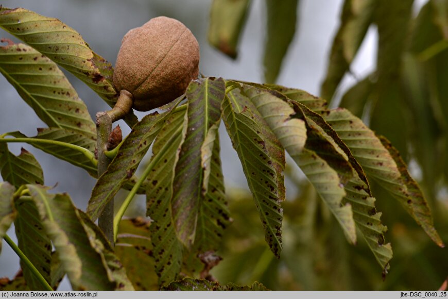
Question: What's the actual width across the leaf stalk @ (28, 263)? (Unit: cm)
Answer: 0.3 cm

Question: Quick check: the brown seed capsule @ (156, 63) wider than 6 cm?
Answer: no

Question: Find the depth of the leaf stalk @ (28, 263). (Unit: cm)
Answer: 43.2 cm

